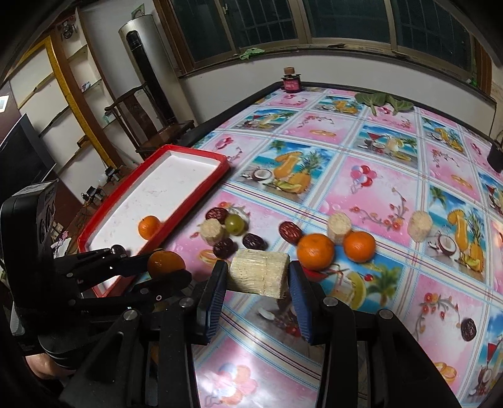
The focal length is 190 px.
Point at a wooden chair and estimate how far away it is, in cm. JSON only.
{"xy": [151, 126], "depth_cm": 142.7}
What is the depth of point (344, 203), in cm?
22.8
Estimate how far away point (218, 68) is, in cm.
135.8
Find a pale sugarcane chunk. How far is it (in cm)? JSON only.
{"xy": [258, 275], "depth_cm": 11.0}
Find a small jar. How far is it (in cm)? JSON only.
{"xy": [291, 81], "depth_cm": 50.2}
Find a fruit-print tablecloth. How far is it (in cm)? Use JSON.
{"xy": [362, 195], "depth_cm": 22.8}
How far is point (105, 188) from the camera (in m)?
1.45
